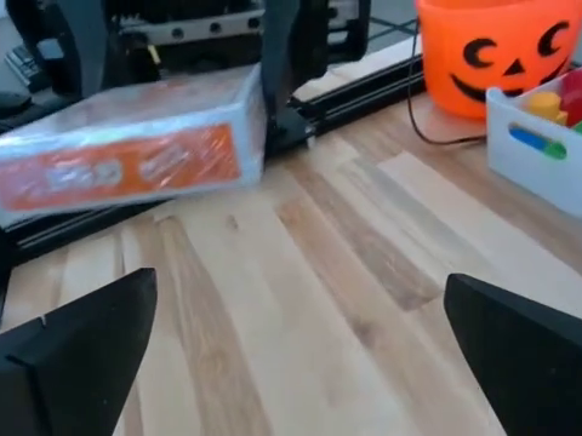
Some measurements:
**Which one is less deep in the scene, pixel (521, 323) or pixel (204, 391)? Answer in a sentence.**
Comparing pixel (521, 323) with pixel (204, 391), the nearer to the camera is pixel (521, 323).

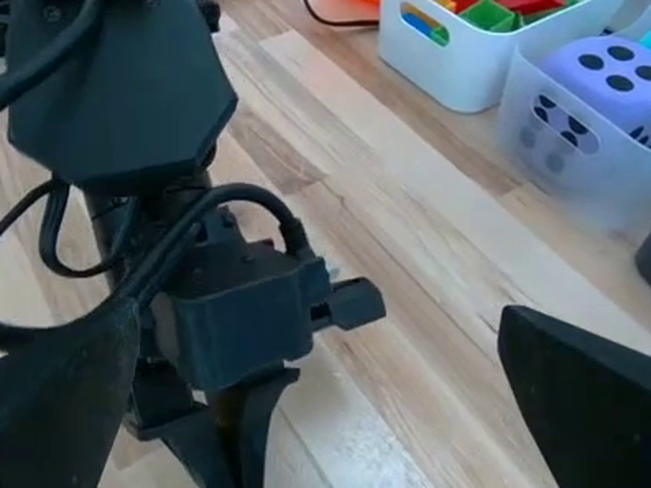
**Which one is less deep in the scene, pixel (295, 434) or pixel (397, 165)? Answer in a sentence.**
Comparing pixel (295, 434) with pixel (397, 165), the nearer to the camera is pixel (295, 434).

